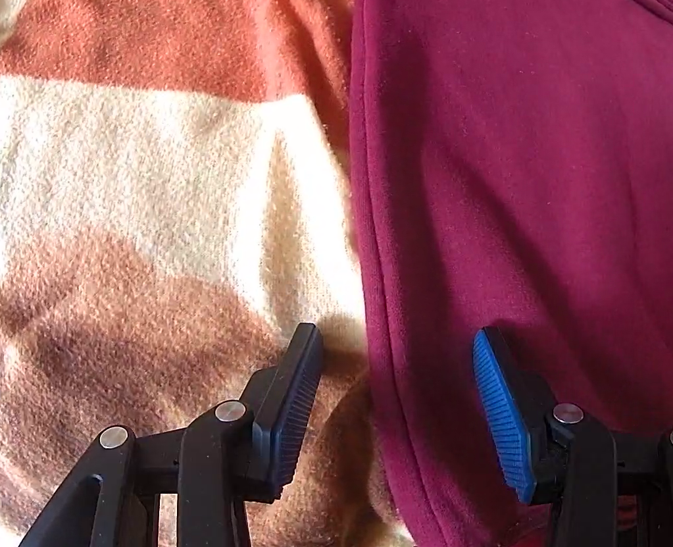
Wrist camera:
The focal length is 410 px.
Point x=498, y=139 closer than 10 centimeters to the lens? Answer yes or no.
No

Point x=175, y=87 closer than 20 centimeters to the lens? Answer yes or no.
Yes

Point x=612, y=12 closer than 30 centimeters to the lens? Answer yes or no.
Yes

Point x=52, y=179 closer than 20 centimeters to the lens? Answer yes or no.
Yes

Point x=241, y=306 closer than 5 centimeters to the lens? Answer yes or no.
No

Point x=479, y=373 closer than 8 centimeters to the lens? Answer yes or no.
No

